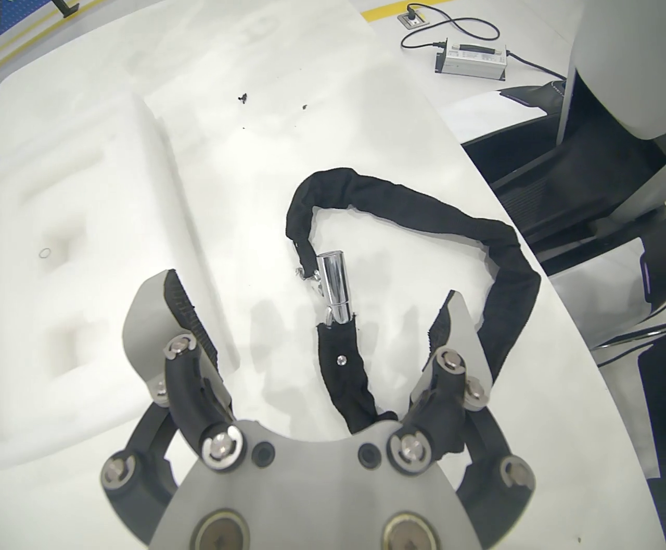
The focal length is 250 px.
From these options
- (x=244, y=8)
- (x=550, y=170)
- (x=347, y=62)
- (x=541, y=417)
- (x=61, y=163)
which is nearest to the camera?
(x=541, y=417)

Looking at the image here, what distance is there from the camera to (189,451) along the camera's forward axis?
0.172 m

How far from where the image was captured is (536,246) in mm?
501

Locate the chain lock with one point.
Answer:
(415, 208)

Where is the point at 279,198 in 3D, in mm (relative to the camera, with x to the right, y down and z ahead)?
(-36, -75, 231)

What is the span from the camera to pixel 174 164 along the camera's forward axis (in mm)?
256

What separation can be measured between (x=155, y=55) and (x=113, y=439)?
46.3cm

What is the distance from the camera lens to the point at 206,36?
0.322m

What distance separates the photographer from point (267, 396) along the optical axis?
18.0 cm

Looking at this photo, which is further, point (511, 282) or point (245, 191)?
point (245, 191)

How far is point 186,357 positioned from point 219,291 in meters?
0.132

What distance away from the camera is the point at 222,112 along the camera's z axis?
0.273 meters

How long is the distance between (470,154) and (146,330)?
0.620 meters

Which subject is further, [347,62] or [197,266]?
[347,62]

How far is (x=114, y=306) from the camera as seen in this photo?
0.579ft

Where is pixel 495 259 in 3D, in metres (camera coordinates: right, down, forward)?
(0.134, -0.015, 0.184)

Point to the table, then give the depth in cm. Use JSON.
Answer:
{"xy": [245, 183], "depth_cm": 24.0}

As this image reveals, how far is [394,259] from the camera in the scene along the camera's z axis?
0.666ft

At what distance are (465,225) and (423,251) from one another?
35 millimetres
